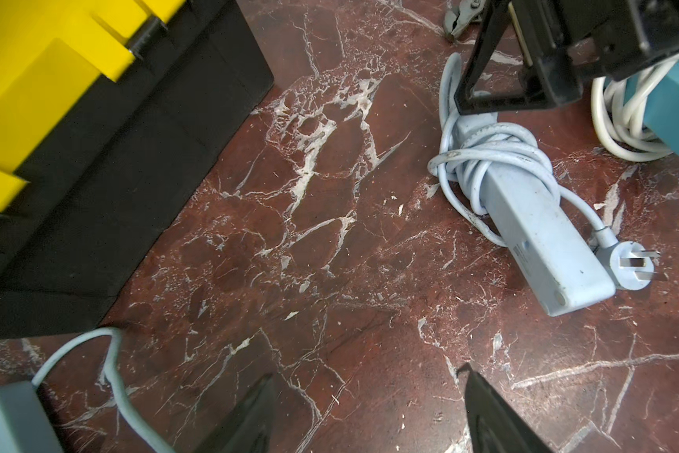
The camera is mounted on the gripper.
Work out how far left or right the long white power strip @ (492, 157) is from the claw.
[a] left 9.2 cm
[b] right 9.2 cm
[b] right 9.2 cm
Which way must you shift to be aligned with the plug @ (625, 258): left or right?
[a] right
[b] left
[a] right
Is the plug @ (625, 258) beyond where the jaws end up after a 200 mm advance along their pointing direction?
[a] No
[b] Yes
[a] No
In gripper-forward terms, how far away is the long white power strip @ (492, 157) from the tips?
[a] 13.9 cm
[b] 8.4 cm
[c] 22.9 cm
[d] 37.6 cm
[a] 13.9 cm
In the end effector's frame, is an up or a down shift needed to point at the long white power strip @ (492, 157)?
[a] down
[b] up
[b] up
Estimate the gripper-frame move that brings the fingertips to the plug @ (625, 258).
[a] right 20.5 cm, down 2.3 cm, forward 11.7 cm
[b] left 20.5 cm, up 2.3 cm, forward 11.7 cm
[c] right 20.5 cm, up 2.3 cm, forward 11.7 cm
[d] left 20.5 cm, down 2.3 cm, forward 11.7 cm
[a] right 20.5 cm, down 2.3 cm, forward 11.7 cm
